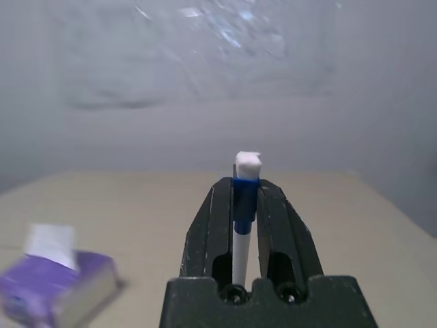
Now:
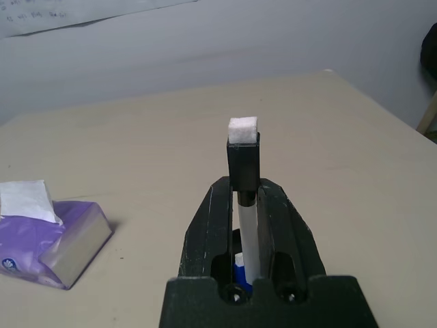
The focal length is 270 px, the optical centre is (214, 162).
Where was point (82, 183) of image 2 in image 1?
[99, 240]
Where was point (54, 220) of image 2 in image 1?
[72, 266]
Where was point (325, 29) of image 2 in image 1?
[343, 135]
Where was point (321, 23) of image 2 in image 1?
[339, 130]
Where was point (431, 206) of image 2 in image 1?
out of view
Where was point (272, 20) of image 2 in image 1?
[295, 121]
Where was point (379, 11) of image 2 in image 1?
[392, 126]
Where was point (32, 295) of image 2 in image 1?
out of view
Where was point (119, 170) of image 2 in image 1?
[135, 233]
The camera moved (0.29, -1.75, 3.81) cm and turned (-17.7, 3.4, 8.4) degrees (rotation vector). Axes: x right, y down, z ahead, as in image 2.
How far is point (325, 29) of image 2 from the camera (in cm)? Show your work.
In image 1: (343, 135)
Lens distortion: small
With the camera's turn undone = (343, 135) rotated by (17.7, -3.4, -8.4) degrees = (323, 28)
Disparity in x = 323 − 325 = -2 px, too small to triangulate
Depth by eye ≈ 123.2 cm
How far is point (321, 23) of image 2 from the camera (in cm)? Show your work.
In image 1: (339, 130)
Lens distortion: small
With the camera's turn undone = (339, 130) rotated by (17.7, -3.4, -8.4) degrees = (319, 23)
Disparity in x = 319 − 321 = -2 px, too small to triangulate
Depth by eye ≈ 121.8 cm
